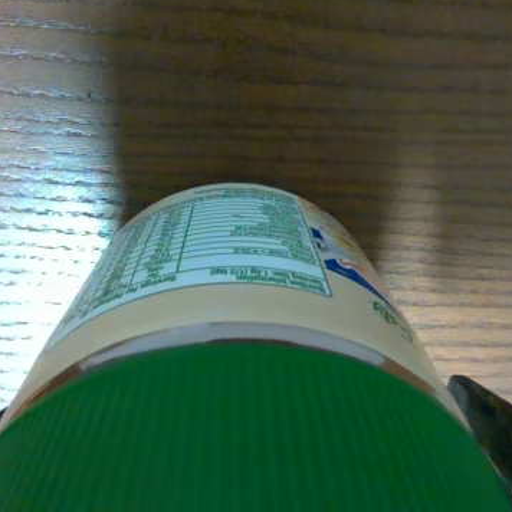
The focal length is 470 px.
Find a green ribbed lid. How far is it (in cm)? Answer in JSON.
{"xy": [217, 426], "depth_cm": 4.3}
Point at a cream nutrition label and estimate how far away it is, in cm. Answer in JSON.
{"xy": [225, 238], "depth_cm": 7.1}
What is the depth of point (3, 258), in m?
0.110
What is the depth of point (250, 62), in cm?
9.4
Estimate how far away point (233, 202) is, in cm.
8.8
